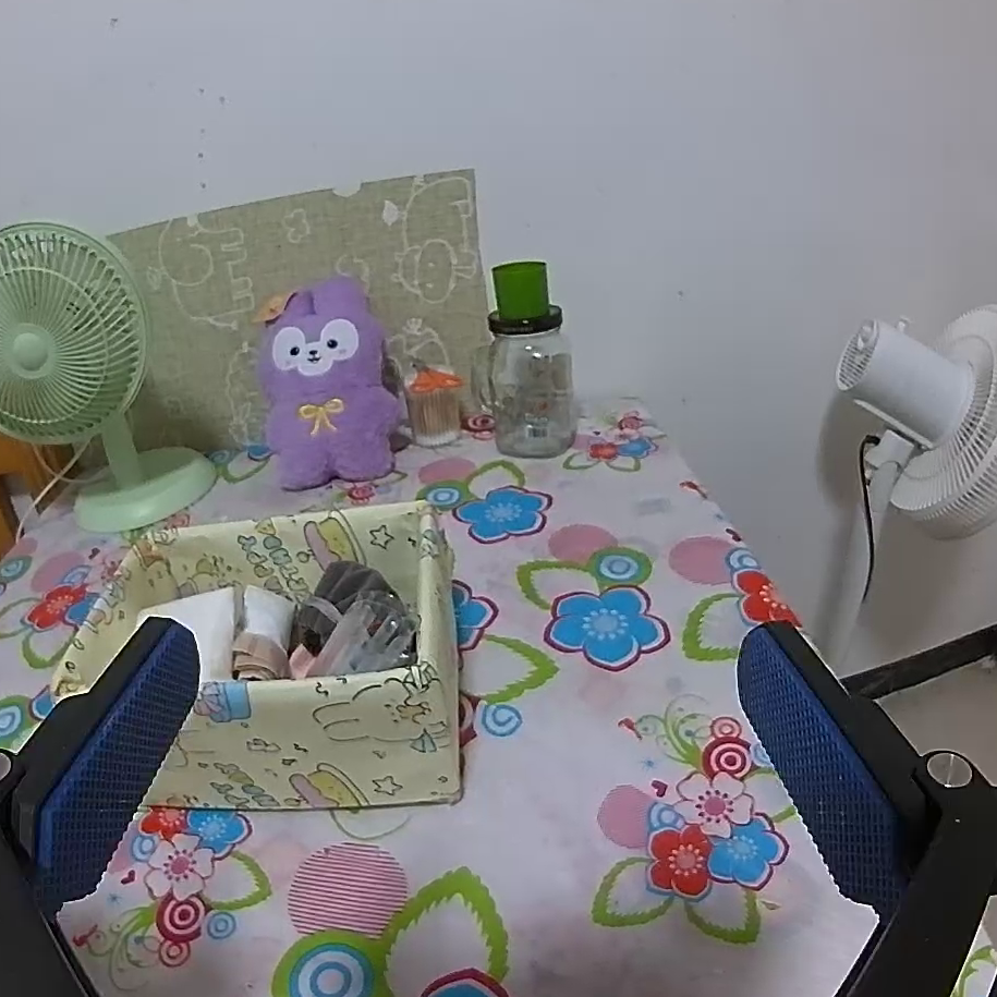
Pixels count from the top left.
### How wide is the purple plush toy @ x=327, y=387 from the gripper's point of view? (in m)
0.125 m

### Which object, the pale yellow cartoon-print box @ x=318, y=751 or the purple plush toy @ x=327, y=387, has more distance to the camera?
the purple plush toy

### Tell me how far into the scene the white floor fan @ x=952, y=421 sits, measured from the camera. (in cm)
61.3 cm

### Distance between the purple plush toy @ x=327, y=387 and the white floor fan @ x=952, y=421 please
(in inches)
27.0 in

